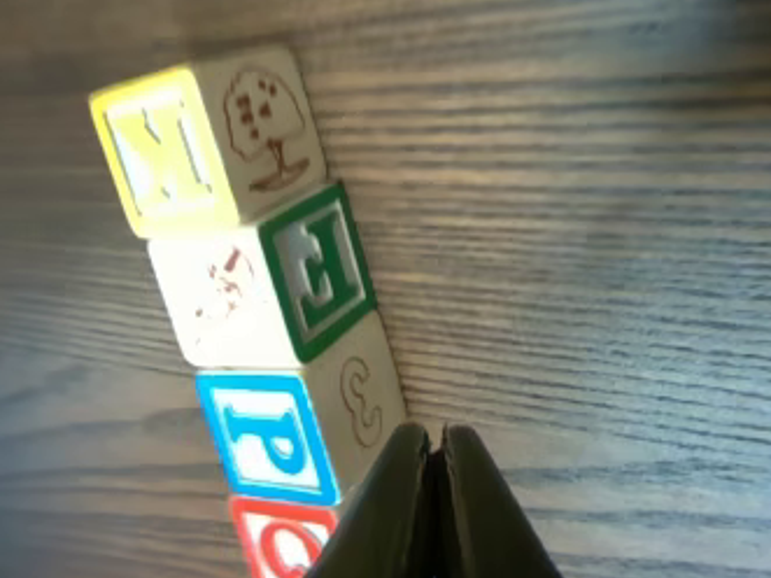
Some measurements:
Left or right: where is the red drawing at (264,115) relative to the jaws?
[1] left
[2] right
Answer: [1] left
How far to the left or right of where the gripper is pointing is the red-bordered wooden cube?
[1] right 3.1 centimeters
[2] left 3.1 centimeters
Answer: [2] left 3.1 centimeters
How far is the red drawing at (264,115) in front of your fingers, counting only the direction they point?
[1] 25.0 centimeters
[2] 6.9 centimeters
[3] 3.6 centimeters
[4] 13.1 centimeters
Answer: [2] 6.9 centimeters
